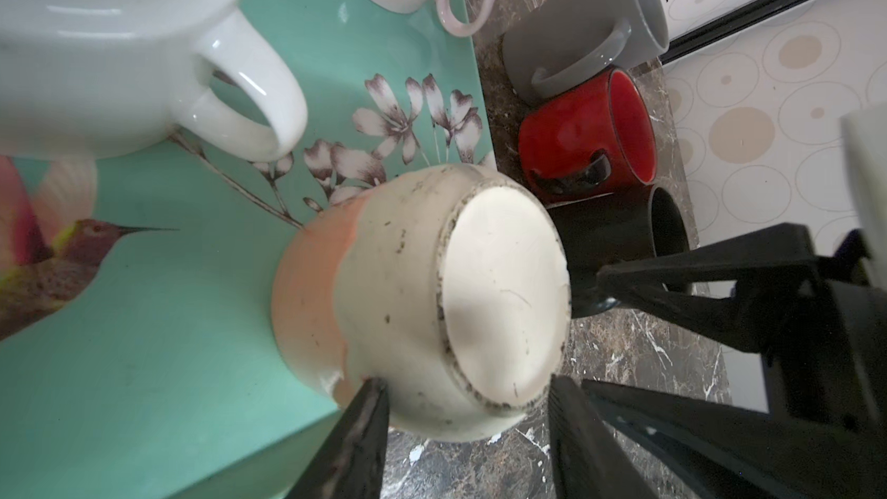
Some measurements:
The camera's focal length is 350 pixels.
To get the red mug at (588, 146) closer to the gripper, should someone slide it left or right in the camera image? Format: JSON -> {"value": "left"}
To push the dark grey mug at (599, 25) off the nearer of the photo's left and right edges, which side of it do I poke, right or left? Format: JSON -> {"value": "left"}
